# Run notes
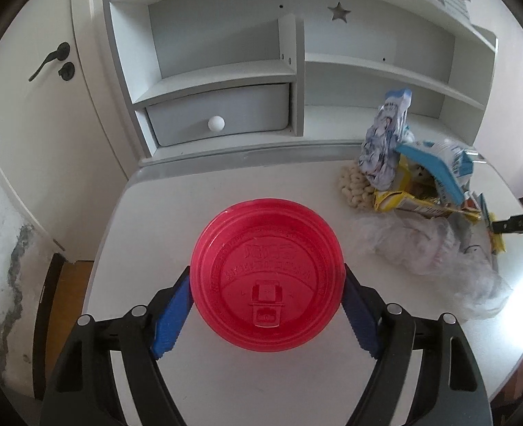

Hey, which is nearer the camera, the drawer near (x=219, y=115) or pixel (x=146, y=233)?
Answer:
pixel (x=146, y=233)
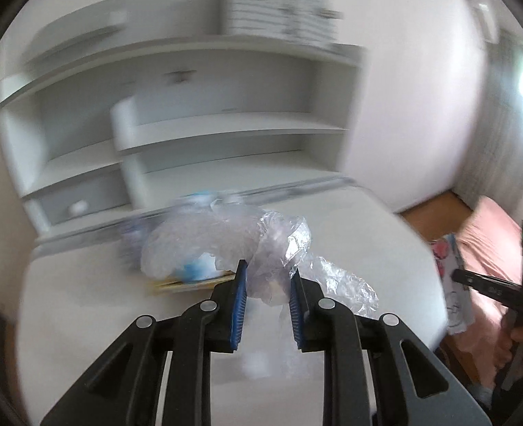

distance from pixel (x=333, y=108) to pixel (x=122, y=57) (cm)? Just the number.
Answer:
51.7
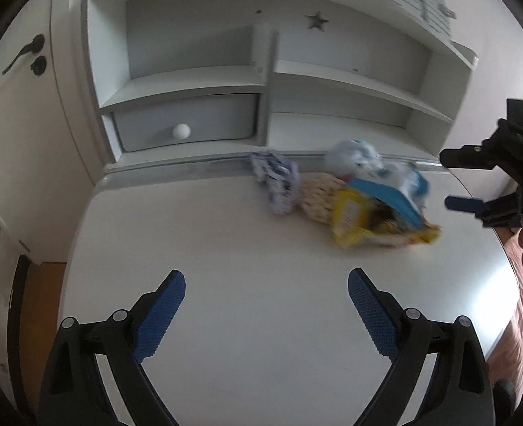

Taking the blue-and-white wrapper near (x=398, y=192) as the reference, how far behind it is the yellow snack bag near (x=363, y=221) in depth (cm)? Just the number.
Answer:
4.0
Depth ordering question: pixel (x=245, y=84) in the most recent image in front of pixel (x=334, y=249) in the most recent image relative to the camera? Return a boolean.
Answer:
False
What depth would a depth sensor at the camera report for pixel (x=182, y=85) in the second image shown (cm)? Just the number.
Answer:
38.1
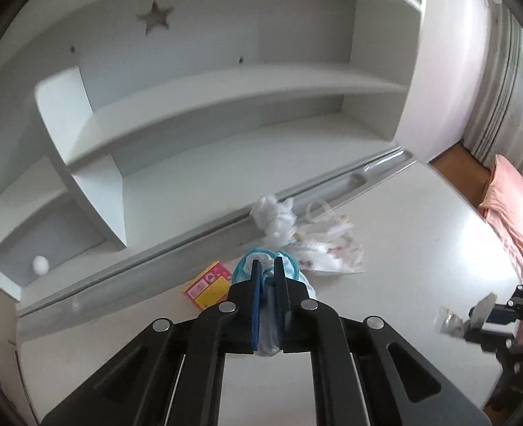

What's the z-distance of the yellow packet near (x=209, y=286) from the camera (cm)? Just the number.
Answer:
17.0
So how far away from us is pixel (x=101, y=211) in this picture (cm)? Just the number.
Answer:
16.9
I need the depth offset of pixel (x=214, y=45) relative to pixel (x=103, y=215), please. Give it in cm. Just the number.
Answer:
5.3
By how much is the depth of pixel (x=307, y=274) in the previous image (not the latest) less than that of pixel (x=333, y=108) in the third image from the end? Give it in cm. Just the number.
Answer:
28.8
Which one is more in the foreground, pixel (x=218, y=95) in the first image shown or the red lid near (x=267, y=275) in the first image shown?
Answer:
red lid near (x=267, y=275) in the first image shown
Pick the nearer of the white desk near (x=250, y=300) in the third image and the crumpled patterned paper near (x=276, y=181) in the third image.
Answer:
white desk
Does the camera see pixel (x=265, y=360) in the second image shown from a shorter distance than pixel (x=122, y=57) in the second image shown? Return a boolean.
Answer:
True
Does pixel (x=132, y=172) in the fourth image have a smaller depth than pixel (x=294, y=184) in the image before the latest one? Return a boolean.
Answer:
False
